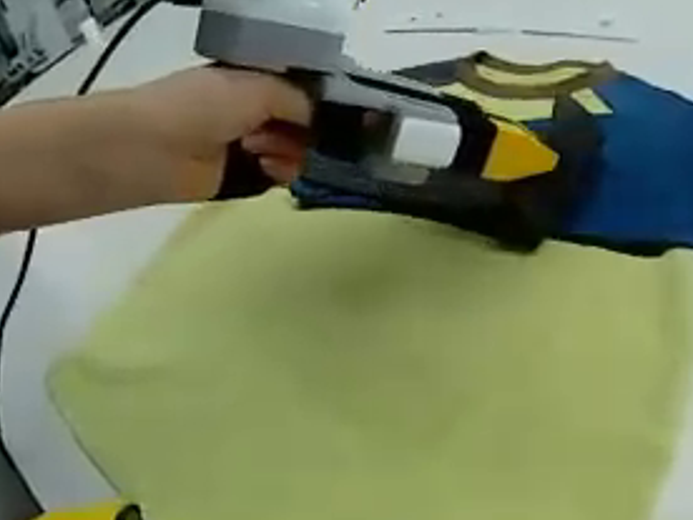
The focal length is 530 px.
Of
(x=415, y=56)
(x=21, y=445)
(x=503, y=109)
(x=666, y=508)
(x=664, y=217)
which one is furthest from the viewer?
(x=415, y=56)

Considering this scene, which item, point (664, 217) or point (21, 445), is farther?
point (21, 445)

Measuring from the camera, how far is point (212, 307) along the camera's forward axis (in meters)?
0.328

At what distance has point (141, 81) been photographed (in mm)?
823

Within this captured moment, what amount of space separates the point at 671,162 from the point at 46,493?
0.430 meters

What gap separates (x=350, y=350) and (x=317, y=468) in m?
0.065

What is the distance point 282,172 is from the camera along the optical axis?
0.819ft

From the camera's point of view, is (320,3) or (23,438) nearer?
(320,3)

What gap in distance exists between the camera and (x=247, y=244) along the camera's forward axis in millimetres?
362

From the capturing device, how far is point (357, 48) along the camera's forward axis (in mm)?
575

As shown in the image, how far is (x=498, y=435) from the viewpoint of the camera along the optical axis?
0.204 metres

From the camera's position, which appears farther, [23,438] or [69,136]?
[23,438]

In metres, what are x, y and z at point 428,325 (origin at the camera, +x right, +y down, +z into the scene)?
(0.040, 0.033, 0.259)

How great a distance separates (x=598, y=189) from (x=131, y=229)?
1.226 feet

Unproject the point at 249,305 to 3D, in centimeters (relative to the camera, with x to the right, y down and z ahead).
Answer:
(-5.9, 2.7, 31.6)

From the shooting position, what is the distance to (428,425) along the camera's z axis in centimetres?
22.0

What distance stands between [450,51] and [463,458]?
41.7 cm

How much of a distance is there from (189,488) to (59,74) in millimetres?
1534

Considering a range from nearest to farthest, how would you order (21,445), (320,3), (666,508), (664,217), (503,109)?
(666,508) → (320,3) → (664,217) → (21,445) → (503,109)

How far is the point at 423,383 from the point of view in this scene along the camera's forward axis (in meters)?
0.236

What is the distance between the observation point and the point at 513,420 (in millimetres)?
206

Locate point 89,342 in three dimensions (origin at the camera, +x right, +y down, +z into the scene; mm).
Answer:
(-188, 58, 350)
